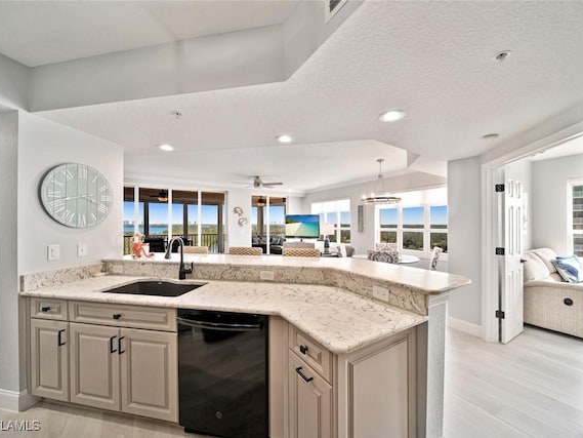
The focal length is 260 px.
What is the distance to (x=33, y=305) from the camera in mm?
1999

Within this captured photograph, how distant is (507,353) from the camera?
9.12 feet

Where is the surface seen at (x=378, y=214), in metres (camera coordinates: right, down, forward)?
(2.23, -0.11, 6.57)

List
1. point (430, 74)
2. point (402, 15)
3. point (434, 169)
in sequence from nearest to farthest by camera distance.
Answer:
1. point (402, 15)
2. point (430, 74)
3. point (434, 169)

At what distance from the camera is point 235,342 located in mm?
1641

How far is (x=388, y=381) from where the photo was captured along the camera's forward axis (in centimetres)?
138

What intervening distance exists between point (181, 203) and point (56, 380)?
5.38 m

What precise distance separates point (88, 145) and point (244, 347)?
93.0 inches

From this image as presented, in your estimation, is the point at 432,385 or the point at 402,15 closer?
the point at 402,15

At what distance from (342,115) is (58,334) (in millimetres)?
2661

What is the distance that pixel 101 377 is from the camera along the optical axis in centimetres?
186

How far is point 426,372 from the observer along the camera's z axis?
146cm

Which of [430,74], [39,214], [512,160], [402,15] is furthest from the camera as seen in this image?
[512,160]

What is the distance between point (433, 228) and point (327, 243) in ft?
7.79

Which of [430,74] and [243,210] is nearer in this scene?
[430,74]

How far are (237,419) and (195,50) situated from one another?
2332mm

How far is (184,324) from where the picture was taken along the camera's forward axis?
5.67 feet

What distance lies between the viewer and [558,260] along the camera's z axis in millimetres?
3581

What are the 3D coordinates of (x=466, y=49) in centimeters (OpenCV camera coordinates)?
(84, -81, 121)

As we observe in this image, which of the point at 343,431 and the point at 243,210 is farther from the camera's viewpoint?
the point at 243,210

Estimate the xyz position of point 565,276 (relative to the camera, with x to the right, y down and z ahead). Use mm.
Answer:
(3642, 762, 3364)

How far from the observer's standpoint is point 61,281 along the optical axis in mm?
2249

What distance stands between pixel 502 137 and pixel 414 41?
2.06m
